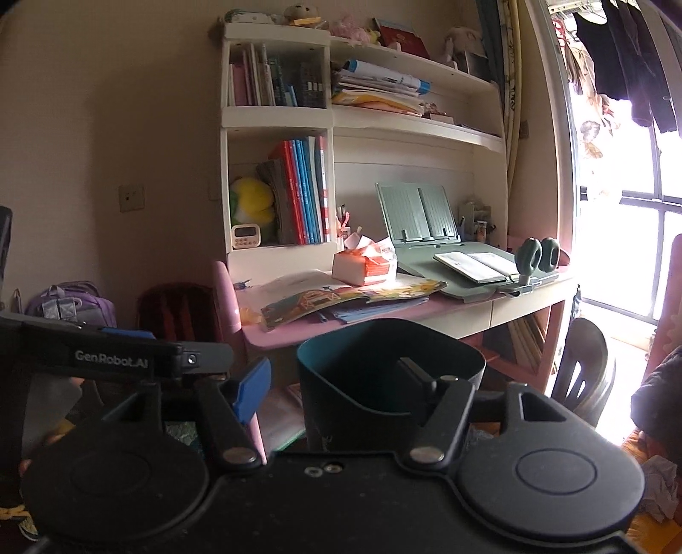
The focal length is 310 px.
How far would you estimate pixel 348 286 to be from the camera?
631mm

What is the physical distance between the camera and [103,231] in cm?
78.5

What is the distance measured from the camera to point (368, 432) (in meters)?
0.307

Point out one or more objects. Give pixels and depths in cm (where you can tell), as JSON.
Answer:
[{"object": "pink desk", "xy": [299, 337]}, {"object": "orange-and-white tissue pack", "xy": [365, 264], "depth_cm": 64.4}, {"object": "green book stand", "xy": [418, 213], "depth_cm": 104.9}]

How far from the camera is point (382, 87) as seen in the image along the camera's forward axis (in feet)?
2.669

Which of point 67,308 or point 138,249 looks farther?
point 138,249

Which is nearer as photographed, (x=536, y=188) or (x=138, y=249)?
(x=138, y=249)

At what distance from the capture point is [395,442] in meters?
0.295

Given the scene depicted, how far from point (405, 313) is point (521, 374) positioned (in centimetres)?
97.2

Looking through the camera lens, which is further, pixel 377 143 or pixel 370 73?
pixel 377 143

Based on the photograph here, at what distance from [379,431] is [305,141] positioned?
723mm

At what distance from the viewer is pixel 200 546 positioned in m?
0.032

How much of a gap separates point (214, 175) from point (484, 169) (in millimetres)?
1107

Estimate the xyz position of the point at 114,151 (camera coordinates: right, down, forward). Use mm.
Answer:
(-690, -434, 743)

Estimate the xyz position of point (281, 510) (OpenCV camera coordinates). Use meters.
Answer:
(-0.009, 0.036, 0.042)

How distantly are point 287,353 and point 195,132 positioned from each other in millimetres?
779

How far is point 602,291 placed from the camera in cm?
197.7

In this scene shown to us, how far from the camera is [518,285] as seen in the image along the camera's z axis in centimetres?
66.6
